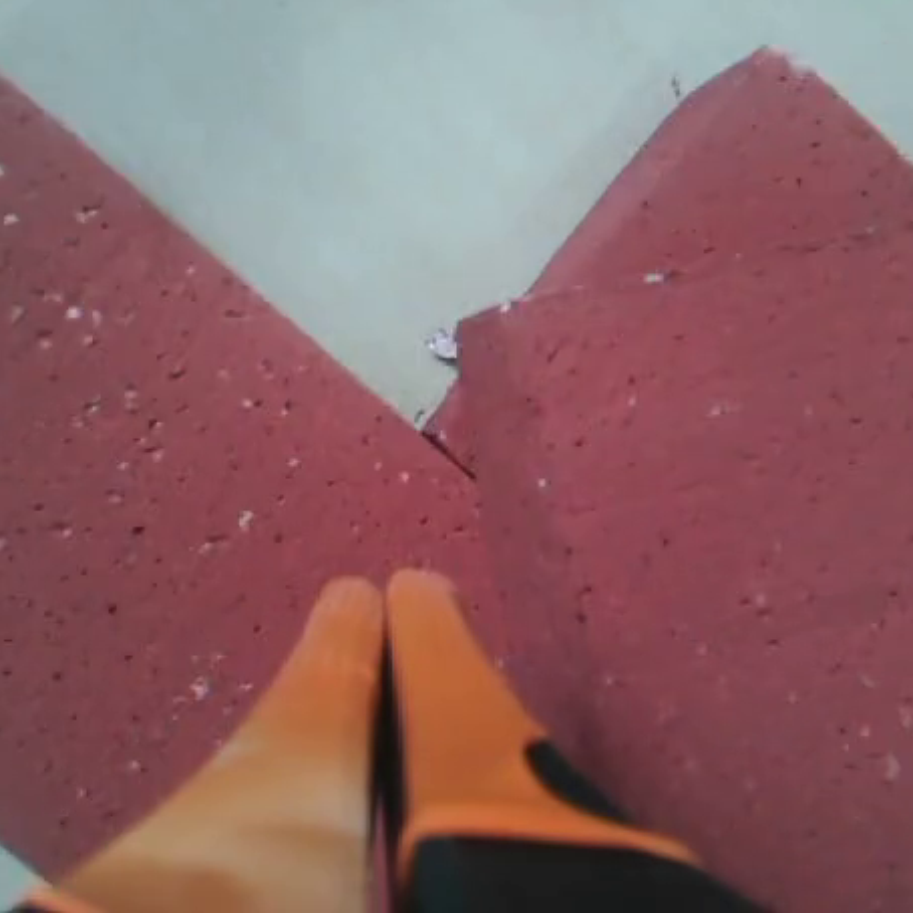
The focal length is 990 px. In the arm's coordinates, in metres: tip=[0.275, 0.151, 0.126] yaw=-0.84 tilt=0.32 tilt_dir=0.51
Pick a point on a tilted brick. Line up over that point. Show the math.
Tilted brick: at (763, 552)
Spot straight below the gripper: (352, 517)
Error right in the image ≈ 0.069 m
Error up in the image ≈ 0.002 m
Image right, in the arm's axes = (cos(yaw), sin(yaw)) = (cos(-0.84), sin(-0.84)) = (0.667, -0.745)
Image up, in the arm's axes = (-sin(yaw), cos(yaw)) = (0.745, 0.667)
Move = error right · image right + error up · image up = 0.069 · (0.667, -0.745) + 0.002 · (0.745, 0.667) = (0.048, -0.050) m
Goal = tip + move = (0.275, 0.151) + (0.048, -0.050) = (0.323, 0.101) m
Length of the move = √(0.048² + (-0.050)²) = 0.069 m
Lined up to begin with (within 0.02 m)? 0.069 ≥ 0.02, so no
